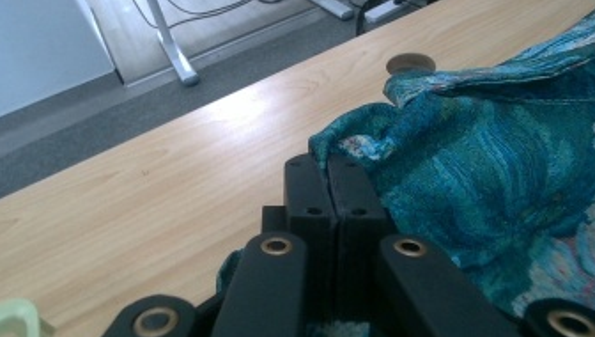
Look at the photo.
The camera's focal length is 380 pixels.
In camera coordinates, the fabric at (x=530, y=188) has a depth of 0.107 metres.
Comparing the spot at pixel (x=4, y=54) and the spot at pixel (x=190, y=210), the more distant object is the spot at pixel (x=4, y=54).
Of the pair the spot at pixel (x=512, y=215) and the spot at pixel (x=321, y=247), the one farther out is the spot at pixel (x=512, y=215).
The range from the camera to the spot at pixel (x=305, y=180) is 0.096 metres.
